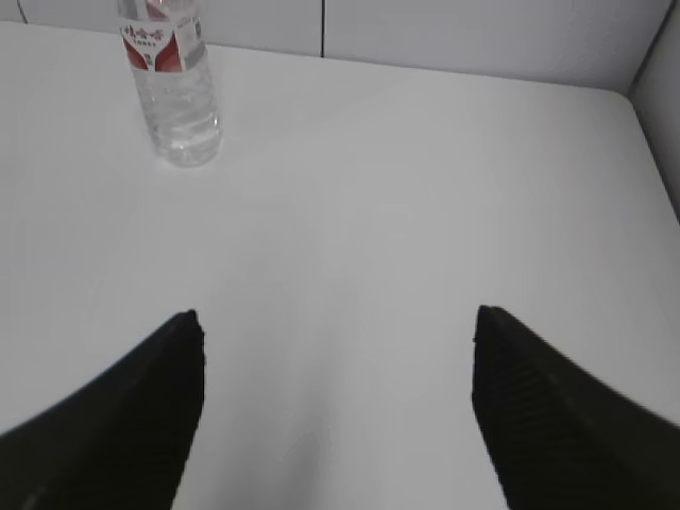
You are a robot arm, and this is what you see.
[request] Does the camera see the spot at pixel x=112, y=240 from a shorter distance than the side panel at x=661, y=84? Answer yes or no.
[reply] Yes.
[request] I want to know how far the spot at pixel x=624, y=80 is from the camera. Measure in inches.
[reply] 26.2 inches.
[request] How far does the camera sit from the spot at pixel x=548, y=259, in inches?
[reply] 18.9 inches.
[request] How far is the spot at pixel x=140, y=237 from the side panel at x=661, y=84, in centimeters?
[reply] 58.8 centimeters.
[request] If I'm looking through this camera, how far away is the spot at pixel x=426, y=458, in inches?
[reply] 14.1 inches.
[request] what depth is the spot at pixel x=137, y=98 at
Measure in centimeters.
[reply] 58.9 centimeters.
